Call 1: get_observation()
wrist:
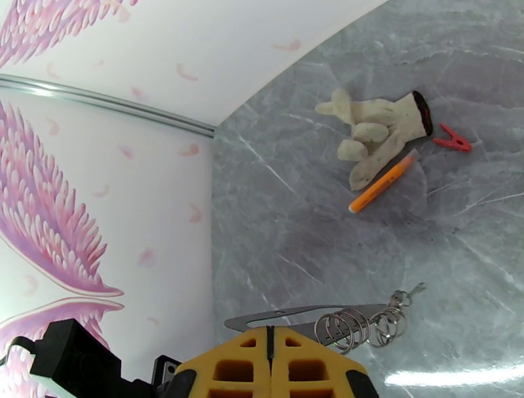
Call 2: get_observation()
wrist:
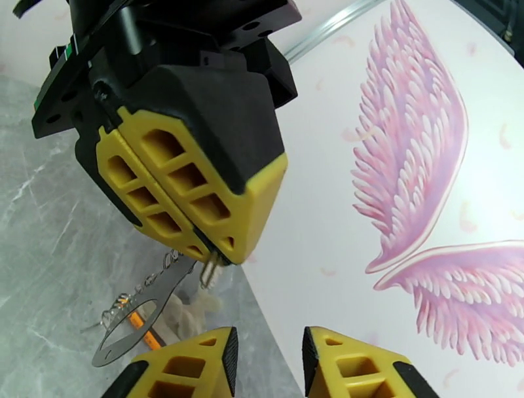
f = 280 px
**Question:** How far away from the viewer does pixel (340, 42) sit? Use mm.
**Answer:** 708

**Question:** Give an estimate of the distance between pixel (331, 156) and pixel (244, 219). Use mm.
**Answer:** 610

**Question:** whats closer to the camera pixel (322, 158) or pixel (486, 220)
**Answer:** pixel (486, 220)

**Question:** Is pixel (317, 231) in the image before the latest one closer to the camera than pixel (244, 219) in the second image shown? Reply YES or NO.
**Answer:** NO.

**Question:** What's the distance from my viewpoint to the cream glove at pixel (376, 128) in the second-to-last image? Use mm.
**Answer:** 353

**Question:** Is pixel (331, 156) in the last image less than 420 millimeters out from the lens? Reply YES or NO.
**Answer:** NO.

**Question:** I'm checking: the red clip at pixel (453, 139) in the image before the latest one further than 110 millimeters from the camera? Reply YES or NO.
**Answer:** YES.

